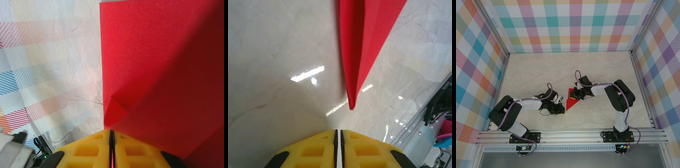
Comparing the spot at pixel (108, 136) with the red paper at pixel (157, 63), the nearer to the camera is the red paper at pixel (157, 63).
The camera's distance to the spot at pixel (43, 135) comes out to 0.42 m.
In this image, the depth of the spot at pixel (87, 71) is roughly 0.10 m.
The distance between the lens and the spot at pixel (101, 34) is 0.07 m.
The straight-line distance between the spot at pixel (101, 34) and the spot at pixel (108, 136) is 0.06 m.
